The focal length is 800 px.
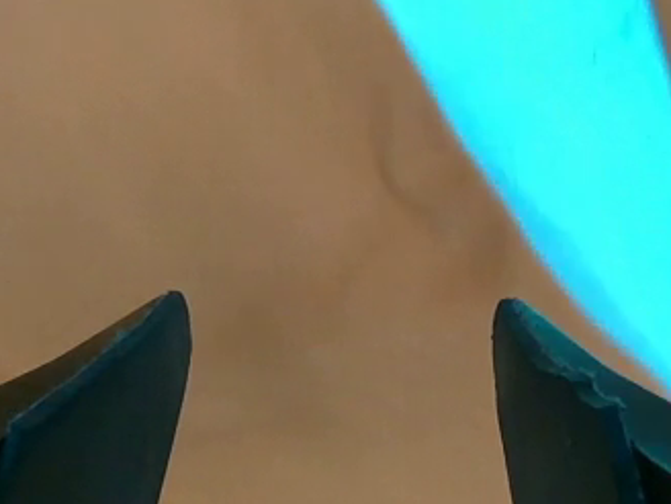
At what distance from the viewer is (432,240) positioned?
0.304 meters

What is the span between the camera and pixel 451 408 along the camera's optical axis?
0.320 m

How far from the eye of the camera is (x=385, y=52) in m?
0.289

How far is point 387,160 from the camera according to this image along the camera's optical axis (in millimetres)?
299

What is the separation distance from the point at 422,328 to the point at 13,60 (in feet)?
0.619

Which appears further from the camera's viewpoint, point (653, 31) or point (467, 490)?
point (467, 490)

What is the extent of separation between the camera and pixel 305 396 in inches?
12.92

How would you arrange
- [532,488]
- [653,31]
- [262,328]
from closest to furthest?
[532,488]
[653,31]
[262,328]

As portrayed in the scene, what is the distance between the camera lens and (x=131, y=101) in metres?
0.308

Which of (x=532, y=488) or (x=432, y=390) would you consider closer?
(x=532, y=488)

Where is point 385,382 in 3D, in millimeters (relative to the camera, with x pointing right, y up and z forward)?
(20, -52, 321)

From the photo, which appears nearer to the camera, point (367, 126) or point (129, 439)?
point (129, 439)

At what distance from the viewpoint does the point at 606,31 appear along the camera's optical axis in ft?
0.903

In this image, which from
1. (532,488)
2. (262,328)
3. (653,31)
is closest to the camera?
(532,488)

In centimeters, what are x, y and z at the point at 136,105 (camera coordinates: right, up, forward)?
(-7.6, 5.6, 30.9)

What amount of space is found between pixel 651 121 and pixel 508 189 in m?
0.056

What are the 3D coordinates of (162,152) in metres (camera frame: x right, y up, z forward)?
(-0.066, 0.038, 0.312)

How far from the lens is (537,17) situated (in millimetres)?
278

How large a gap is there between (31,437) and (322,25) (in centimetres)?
23.1

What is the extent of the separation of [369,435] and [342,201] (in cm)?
9.7

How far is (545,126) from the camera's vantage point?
0.941ft

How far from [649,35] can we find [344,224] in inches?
5.09
